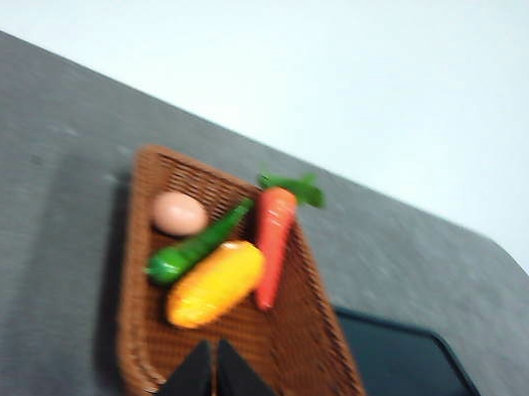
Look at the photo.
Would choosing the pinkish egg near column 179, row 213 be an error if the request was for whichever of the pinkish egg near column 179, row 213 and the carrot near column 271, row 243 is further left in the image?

no

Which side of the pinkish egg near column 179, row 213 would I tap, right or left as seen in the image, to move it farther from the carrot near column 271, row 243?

right

